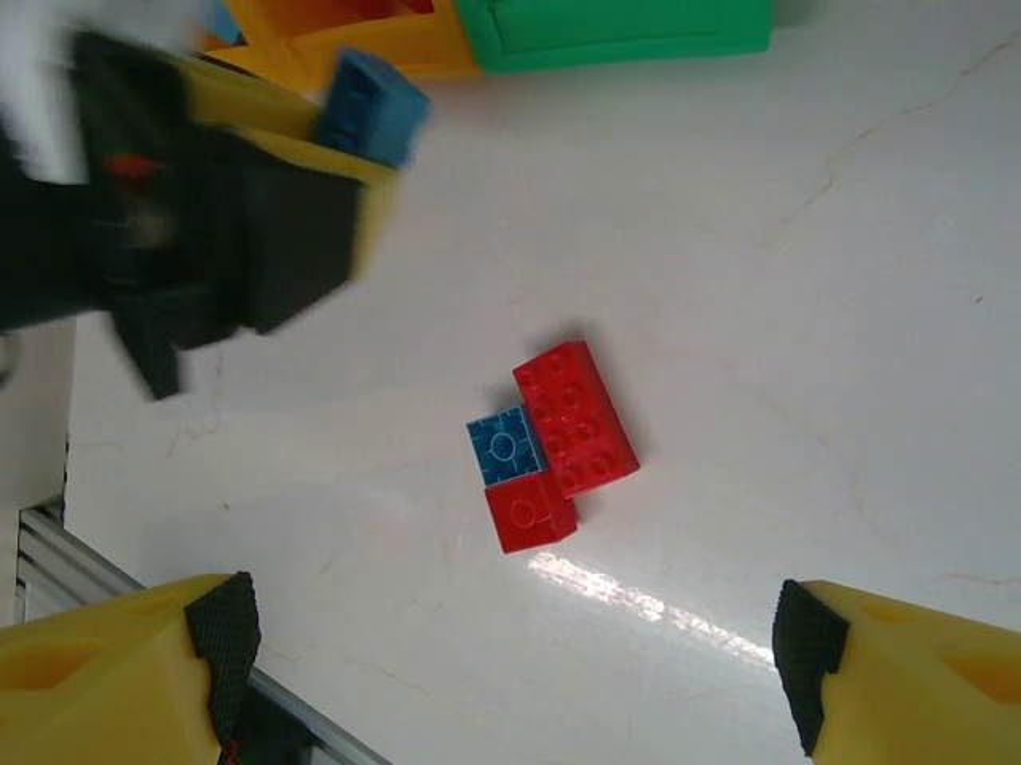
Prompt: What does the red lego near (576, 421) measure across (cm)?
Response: 3

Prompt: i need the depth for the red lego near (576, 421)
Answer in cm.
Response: 27

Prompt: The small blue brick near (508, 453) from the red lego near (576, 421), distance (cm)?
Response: 4

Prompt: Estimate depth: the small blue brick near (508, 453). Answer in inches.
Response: 11

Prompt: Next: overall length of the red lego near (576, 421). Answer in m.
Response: 0.06

